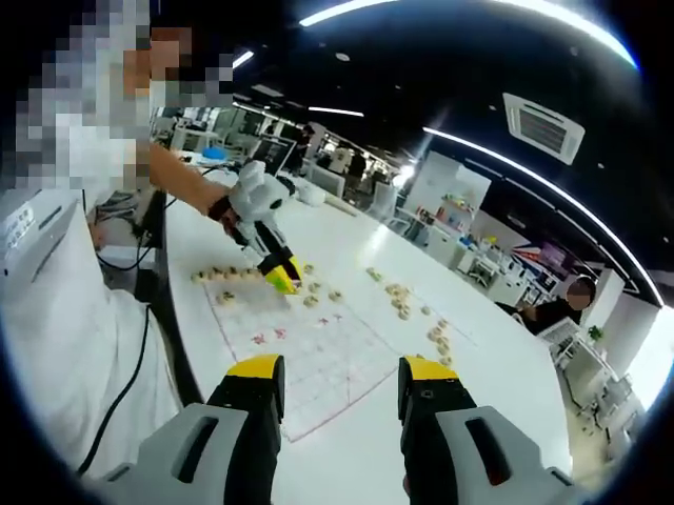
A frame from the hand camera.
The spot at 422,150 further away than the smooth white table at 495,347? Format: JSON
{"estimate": true}

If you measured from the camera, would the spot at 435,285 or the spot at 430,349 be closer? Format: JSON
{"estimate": "spot at 430,349"}

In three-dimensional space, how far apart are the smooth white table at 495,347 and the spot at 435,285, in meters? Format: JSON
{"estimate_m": 0.33}

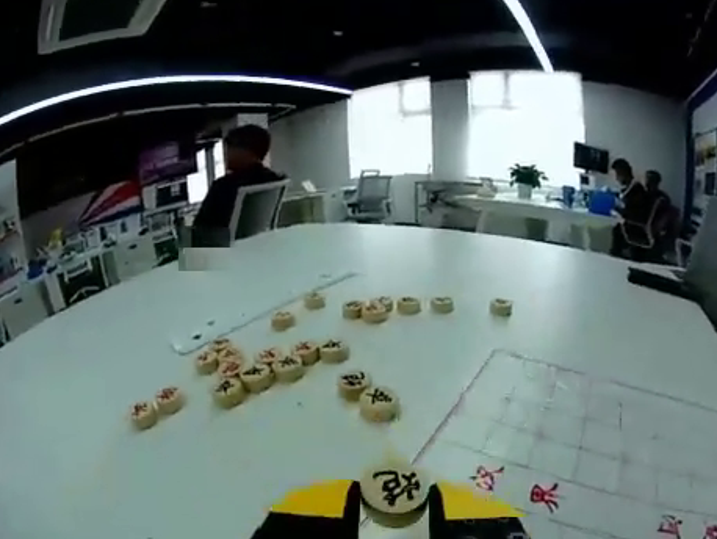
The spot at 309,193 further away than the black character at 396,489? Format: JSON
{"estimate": true}

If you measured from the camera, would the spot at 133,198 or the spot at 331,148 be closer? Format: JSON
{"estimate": "spot at 133,198"}

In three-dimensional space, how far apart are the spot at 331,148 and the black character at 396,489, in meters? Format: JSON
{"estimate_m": 6.21}

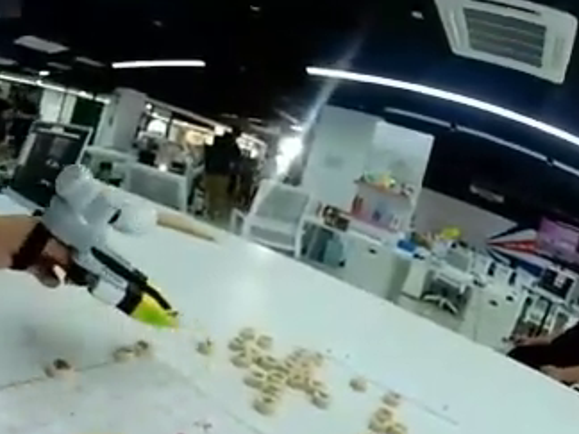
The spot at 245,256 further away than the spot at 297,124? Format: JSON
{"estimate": false}

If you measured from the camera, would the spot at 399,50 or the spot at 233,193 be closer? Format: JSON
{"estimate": "spot at 399,50"}

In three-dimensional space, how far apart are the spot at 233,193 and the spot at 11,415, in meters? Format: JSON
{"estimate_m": 4.63}

